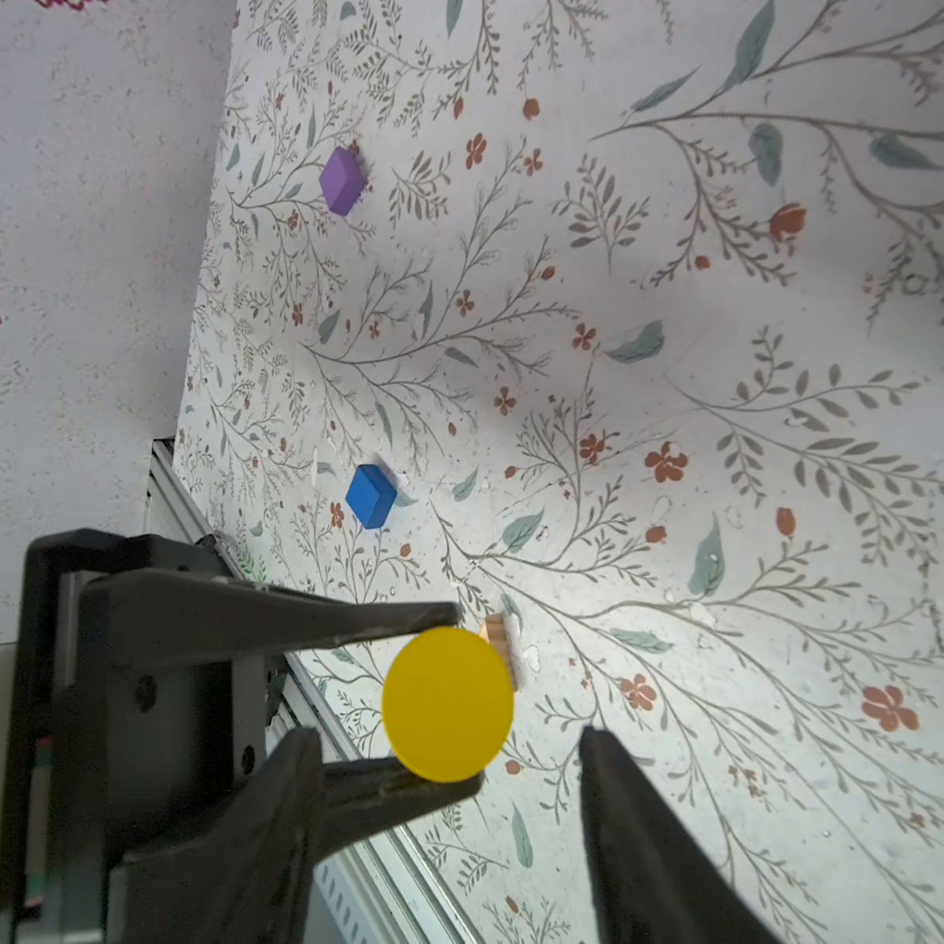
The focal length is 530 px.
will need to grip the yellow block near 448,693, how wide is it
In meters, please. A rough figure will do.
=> around 0.03 m
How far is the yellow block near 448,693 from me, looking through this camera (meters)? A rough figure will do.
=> around 0.12 m
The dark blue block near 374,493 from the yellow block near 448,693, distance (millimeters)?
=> around 236 mm
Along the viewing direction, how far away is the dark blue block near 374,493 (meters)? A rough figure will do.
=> around 0.35 m
